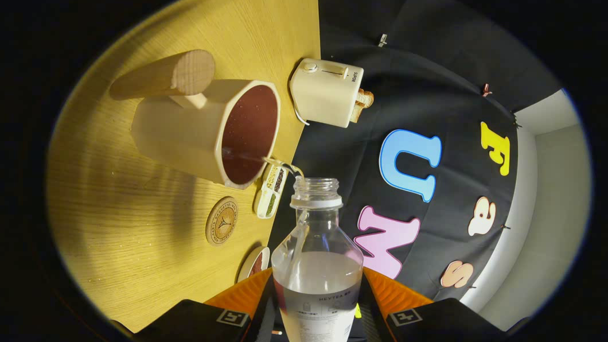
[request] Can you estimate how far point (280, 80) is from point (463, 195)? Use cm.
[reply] About 98.1 centimeters.
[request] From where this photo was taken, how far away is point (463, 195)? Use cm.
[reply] About 68.9 centimeters.
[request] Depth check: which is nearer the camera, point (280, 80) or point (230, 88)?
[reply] Point (230, 88).
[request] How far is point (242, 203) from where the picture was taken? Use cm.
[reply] About 35.4 centimeters.
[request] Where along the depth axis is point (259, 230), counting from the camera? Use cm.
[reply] About 47.1 centimeters.
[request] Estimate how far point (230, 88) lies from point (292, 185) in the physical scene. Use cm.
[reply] About 66.6 centimeters.
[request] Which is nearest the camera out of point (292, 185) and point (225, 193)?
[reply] Point (225, 193).
